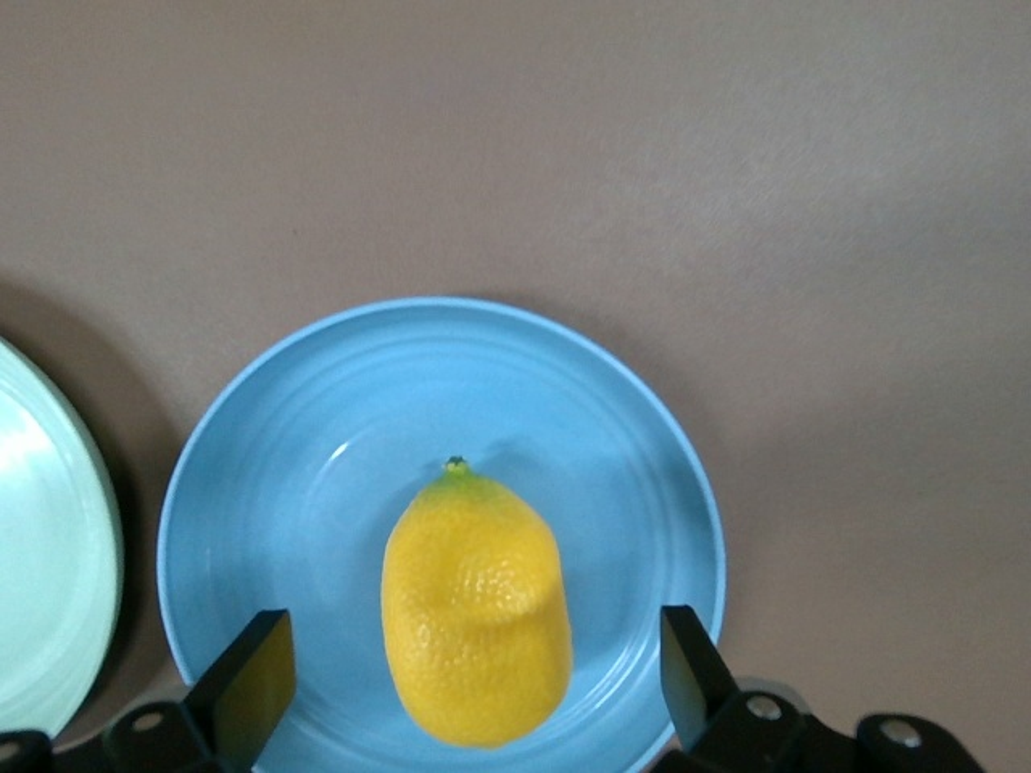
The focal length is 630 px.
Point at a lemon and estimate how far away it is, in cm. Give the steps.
Location: (477, 636)
Opposite edges: (382, 616), (562, 589)
Span in the image = sqrt((562 - 382)**2 + (616 - 589)**2) = 182 px
Physical span ~ 5.4 cm
Distance from the camera = focal length * physical span / span in the image = 630 * 5.4 / 182 = 18.7 cm
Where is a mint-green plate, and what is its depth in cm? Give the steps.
Location: (58, 511)
Opposite edges: (61, 393), (61, 728)
Span in the image = 728 - 393 = 335 px
Physical span ~ 11.7 cm
Distance from the camera = focal length * physical span / span in the image = 630 * 11.7 / 335 = 22.0 cm
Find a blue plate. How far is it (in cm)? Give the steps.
Location: (313, 451)
Opposite edges: (160, 535), (720, 535)
Span in the image = 720 - 160 = 560 px
Physical span ~ 18.8 cm
Distance from the camera = focal length * physical span / span in the image = 630 * 18.8 / 560 = 21.1 cm
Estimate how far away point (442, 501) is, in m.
0.193
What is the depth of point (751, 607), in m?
0.236
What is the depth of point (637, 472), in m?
0.219
